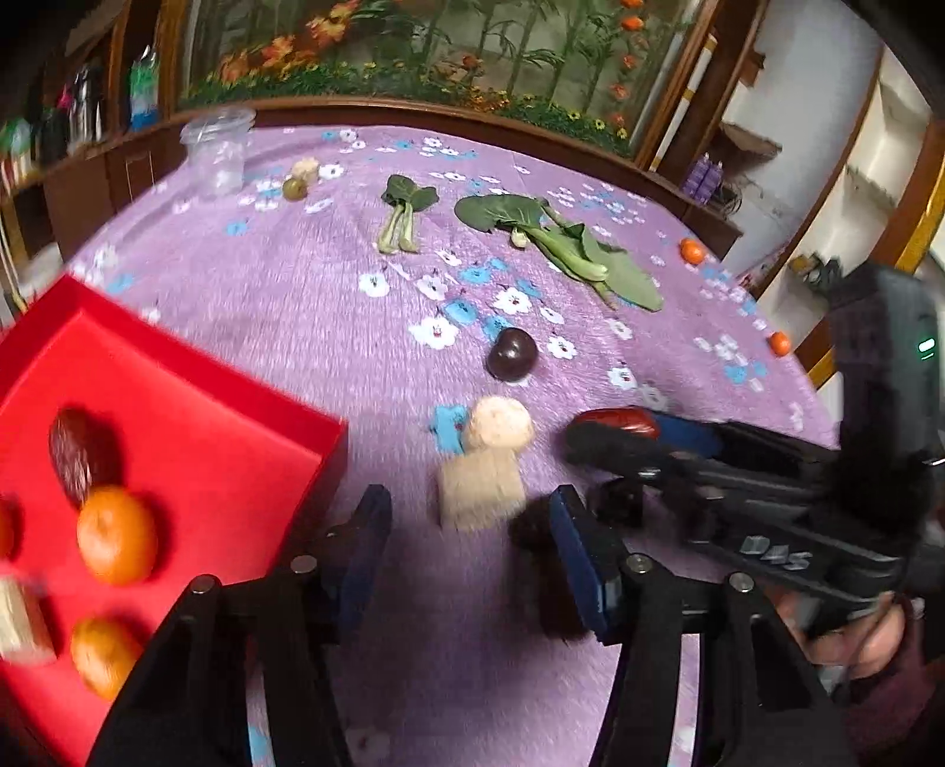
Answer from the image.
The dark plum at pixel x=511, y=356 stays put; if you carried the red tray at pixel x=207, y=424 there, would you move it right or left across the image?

right

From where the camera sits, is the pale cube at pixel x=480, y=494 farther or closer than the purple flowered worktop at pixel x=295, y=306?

closer

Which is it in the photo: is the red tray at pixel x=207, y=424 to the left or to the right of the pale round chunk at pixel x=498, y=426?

left

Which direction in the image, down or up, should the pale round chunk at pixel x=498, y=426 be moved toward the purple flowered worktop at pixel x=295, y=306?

up

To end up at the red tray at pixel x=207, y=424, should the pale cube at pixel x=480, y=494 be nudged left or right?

left

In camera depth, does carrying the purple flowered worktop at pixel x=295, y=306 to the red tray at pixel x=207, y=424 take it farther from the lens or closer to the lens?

closer

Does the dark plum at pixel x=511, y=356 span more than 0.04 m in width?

nope

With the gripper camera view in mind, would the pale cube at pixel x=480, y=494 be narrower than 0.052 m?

yep

